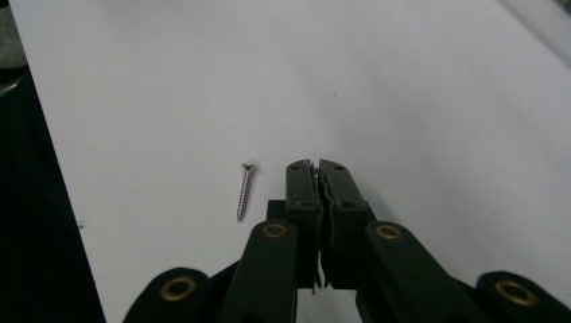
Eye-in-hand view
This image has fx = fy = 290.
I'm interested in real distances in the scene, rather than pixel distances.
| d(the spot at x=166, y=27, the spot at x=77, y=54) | 52 millimeters |
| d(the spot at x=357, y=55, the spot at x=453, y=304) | 116 millimeters |
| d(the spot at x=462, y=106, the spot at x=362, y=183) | 54 millimeters |
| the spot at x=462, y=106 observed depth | 122 millimeters |
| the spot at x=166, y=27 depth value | 157 millimeters |
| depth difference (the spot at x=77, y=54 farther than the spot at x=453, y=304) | 116 millimeters |
